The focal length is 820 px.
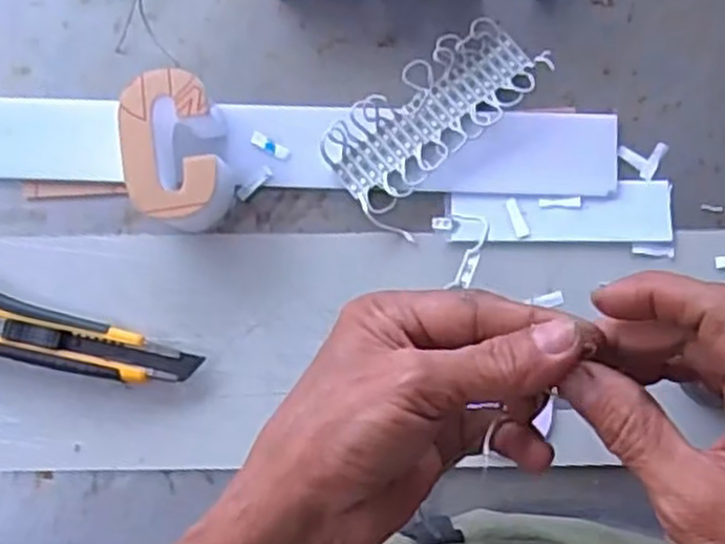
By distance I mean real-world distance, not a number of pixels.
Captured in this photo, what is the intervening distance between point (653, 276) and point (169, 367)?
0.30 m

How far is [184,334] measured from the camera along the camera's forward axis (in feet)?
1.64

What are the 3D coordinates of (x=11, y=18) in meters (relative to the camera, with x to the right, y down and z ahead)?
(-0.216, -0.157, 0.539)

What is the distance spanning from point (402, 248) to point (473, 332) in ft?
0.61

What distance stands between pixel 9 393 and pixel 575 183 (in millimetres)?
356

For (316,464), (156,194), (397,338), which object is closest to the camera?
(316,464)

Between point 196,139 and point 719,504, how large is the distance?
365 mm

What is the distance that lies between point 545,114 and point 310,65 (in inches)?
5.87

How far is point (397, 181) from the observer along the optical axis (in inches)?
19.29

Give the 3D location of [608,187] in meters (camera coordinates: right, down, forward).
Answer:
(0.149, -0.051, 0.488)

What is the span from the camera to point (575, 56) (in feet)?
1.66

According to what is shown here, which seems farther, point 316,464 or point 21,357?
point 21,357

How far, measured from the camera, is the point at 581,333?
11.33 inches

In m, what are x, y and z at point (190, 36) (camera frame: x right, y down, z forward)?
(-0.105, -0.146, 0.527)

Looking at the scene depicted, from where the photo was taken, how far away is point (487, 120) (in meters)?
0.49

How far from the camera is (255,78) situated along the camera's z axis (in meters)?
0.52

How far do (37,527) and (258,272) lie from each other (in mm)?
196

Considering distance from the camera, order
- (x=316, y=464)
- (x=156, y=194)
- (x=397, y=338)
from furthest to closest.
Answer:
(x=156, y=194)
(x=397, y=338)
(x=316, y=464)

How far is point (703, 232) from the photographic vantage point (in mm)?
485

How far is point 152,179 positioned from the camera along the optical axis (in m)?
0.47

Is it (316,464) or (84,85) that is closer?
(316,464)

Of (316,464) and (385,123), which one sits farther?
(385,123)

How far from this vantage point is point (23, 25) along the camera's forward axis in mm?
538
